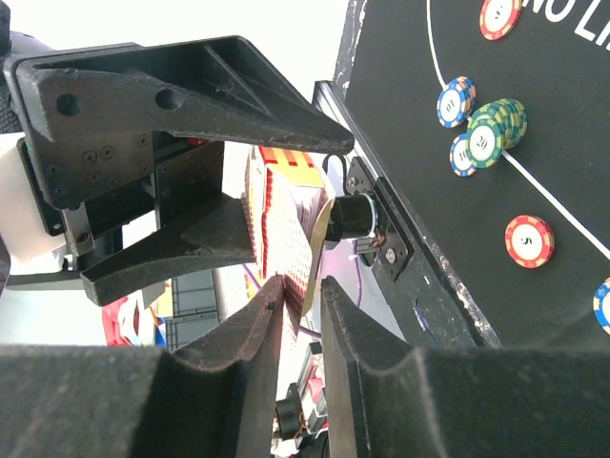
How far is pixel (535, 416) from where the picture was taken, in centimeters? 3.0 centimeters
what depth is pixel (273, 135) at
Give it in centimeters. 15.5 centimeters
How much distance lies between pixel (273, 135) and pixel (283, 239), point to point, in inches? 1.7 inches
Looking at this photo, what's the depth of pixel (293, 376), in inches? 47.1 inches
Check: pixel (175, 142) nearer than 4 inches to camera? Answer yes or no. no
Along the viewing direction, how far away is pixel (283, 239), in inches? 5.9 inches
